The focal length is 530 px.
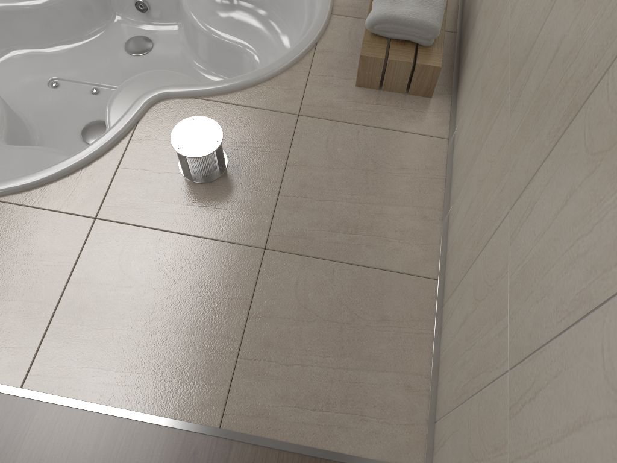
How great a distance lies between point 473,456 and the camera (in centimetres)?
96

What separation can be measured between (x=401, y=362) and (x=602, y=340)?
0.82 metres

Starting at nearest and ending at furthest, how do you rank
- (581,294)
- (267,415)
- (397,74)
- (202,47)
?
(581,294) < (267,415) < (397,74) < (202,47)

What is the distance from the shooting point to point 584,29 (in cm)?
79

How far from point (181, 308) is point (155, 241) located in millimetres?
220

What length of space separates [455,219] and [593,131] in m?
0.78

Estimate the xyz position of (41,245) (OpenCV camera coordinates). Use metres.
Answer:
(-0.75, 0.04, 1.50)

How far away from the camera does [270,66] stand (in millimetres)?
1821

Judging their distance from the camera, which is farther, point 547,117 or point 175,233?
point 175,233

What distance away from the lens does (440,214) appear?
1.58 metres

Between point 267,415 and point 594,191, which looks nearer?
point 594,191

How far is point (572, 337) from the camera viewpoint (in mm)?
654

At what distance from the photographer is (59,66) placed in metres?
2.69

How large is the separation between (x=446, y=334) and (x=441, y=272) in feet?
0.69

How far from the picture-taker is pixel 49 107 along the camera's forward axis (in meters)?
2.56

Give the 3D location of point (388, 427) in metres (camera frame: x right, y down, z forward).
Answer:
(0.19, 0.47, 1.29)

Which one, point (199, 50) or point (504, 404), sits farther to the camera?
point (199, 50)

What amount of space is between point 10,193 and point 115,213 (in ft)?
1.06

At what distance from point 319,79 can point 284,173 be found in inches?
15.7

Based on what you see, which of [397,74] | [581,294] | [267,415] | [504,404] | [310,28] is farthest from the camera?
[310,28]

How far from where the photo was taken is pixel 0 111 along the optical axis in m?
2.23

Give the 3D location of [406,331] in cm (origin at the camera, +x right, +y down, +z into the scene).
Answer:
(26, 26, 140)

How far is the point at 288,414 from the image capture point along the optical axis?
1.30 metres
